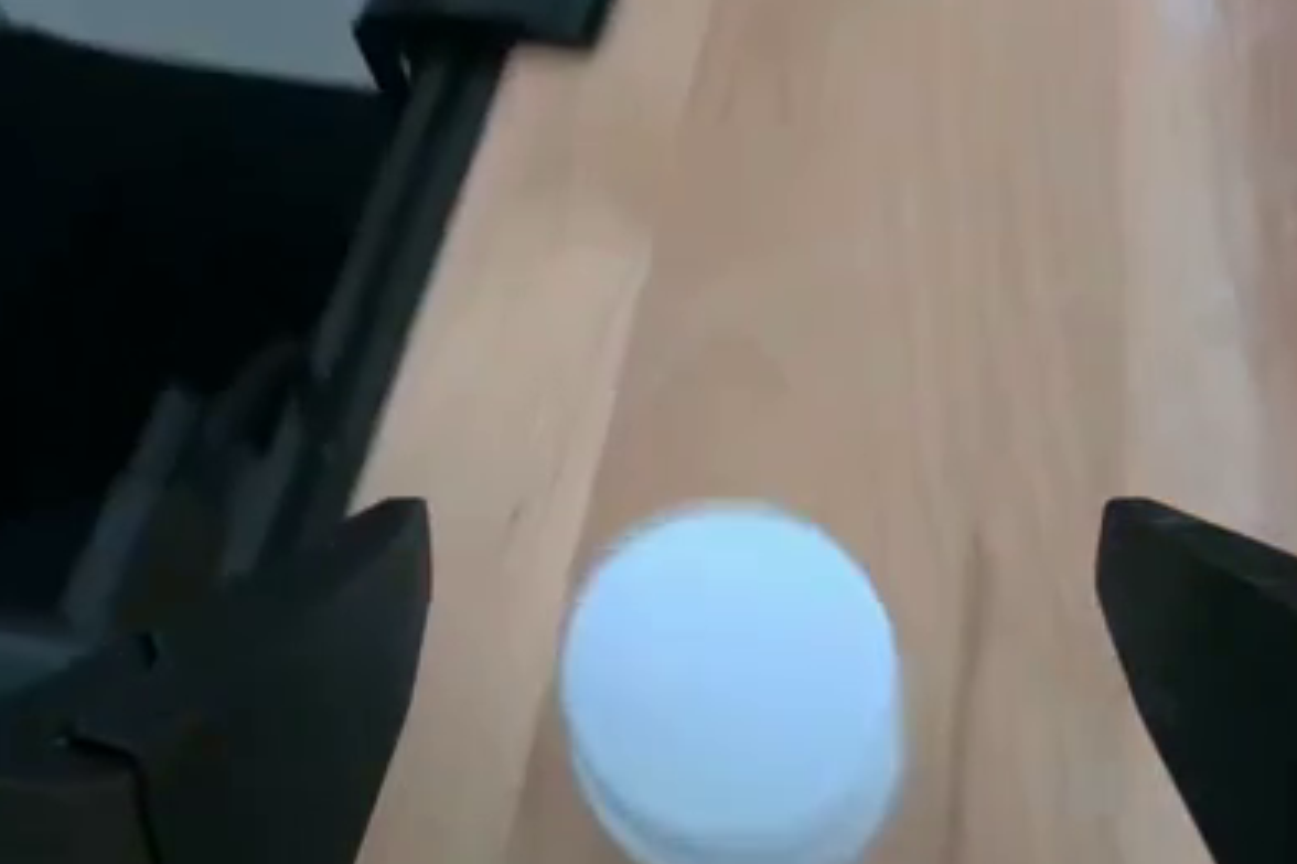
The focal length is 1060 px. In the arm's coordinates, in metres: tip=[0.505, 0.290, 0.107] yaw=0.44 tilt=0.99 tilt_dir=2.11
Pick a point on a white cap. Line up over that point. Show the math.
White cap: at (729, 693)
Where the gripper would land: (751, 562)
Gap right in the image ~ -0.003 m
Gap up in the image ~ -0.014 m
Image right, in the arm's axes = (cos(yaw), sin(yaw)) = (cos(0.44), sin(0.44)) = (0.905, 0.426)
Image up, in the arm's axes = (-sin(yaw), cos(yaw)) = (-0.426, 0.905)
Move = gap right * image right + gap up * image up = -0.003 * (0.905, 0.426) + (-0.014) * (-0.426, 0.905) = (0.003, -0.014) m
Goal = tip + move = (0.505, 0.290) + (0.003, -0.014) = (0.508, 0.276) m
Distance to move = sqrt(0.003**2 + (-0.014)**2) = 0.014 m
Lined up before moving (within 0.02 m)? 0.014 < 0.02, so yes
